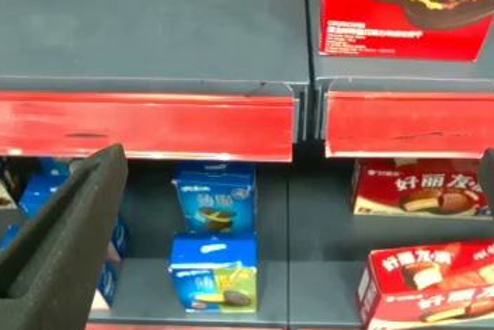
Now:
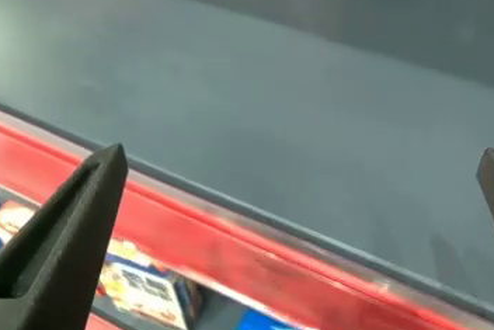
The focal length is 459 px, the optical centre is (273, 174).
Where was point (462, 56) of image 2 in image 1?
out of view
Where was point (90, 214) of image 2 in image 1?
on the gripper
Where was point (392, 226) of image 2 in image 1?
out of view
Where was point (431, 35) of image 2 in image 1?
out of view
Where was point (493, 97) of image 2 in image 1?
out of view
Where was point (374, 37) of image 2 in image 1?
out of view
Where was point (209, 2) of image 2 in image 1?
out of view
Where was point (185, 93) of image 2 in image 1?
out of view
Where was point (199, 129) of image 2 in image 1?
out of view
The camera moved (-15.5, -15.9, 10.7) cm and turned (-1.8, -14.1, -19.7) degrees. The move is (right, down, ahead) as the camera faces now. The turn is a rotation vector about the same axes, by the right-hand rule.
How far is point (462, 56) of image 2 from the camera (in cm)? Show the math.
Match in image 1: out of view, so can't triangulate
Depth by eye ≈ 28.2 cm
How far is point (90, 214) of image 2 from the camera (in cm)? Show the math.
Match in image 1: it moves with the camera, so can't triangulate
Depth by eye ≈ 9.7 cm
